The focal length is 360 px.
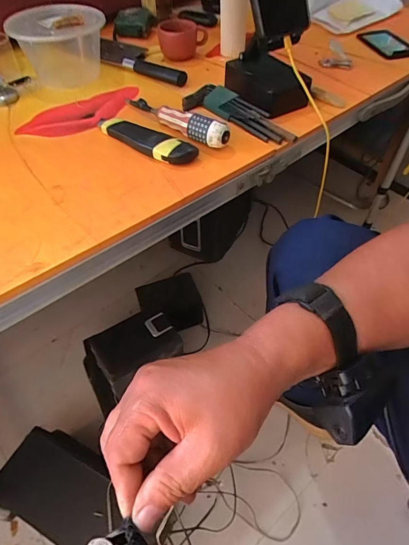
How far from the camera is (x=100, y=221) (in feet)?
1.234

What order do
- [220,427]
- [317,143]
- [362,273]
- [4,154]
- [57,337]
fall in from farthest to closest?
[57,337] > [317,143] > [4,154] > [362,273] > [220,427]

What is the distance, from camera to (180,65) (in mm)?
624

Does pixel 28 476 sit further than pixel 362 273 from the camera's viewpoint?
Yes

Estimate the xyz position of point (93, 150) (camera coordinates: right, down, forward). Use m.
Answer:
(-0.141, -0.155, 0.460)

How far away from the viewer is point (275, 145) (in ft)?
1.537

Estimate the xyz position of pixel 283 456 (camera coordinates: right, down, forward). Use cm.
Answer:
(15.4, 35.9, 70.8)

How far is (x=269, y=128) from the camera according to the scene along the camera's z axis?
48.1cm

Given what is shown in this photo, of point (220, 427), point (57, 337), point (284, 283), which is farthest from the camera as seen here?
point (57, 337)

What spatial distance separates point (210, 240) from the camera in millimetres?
1039

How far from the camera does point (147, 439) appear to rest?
8.55 inches

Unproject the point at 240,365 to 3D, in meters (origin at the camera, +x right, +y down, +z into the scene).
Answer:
(0.023, 0.059, 0.230)

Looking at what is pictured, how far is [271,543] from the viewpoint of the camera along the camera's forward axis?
63.7cm

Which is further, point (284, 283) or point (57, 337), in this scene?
point (57, 337)

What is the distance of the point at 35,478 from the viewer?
57.7 centimetres

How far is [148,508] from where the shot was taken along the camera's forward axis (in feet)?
0.694

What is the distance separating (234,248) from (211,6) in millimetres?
574

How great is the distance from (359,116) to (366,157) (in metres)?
0.500

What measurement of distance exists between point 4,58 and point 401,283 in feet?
2.151

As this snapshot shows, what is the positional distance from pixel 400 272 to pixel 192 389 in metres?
0.175

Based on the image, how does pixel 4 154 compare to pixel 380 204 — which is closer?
pixel 4 154

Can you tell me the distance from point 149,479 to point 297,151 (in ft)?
1.472

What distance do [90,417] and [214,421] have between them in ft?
2.181
